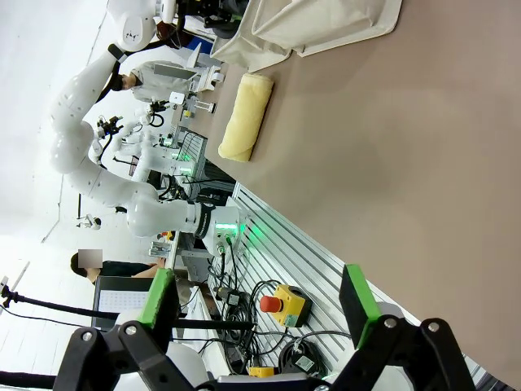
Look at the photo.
Prompt: How far away from the viewer does the yellow towel sit?
Response: 25.3 in.

Prompt: How wide should I open the fingers to get around the yellow towel?
Response: 2.7 in.

Prompt: How long is the yellow towel physically?
Response: 8.1 in.

